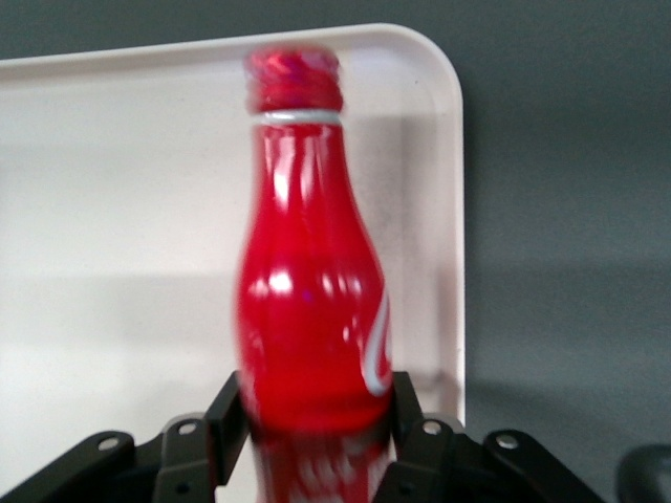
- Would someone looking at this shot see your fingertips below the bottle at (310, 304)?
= yes
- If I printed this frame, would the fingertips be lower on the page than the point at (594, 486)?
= no
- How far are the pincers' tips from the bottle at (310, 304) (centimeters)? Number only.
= 5.5
